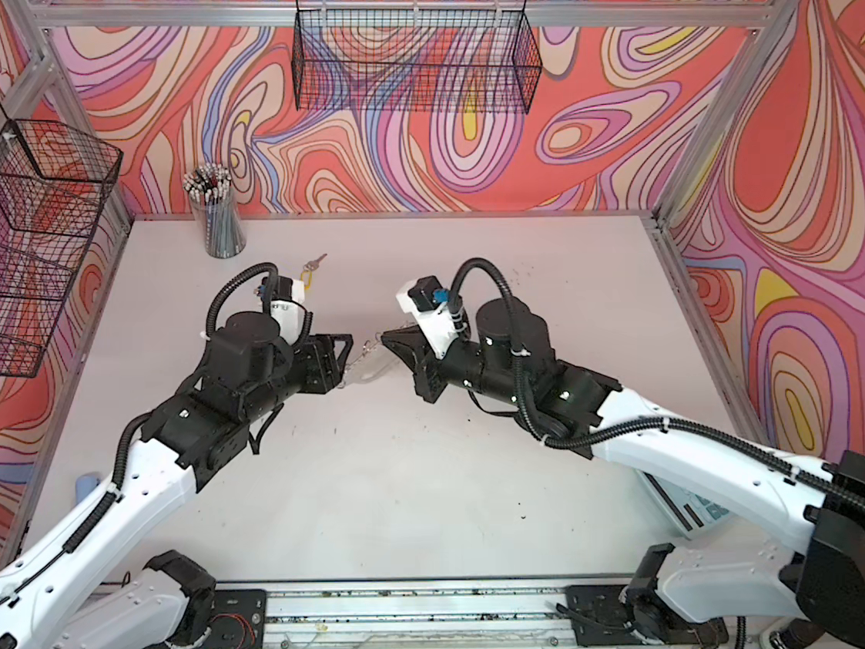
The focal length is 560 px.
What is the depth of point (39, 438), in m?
0.959
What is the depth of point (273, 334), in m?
0.581
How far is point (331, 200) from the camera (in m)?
1.260
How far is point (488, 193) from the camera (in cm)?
124.3
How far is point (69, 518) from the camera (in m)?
0.462
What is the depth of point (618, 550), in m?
0.822
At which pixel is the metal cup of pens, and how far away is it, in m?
(210, 188), 1.036 m
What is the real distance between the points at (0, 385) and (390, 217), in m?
0.804
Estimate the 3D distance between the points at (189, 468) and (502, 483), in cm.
53.5
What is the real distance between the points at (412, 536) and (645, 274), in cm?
70.4
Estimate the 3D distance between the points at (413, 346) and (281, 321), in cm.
16.2
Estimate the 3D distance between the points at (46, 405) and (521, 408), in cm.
83.2
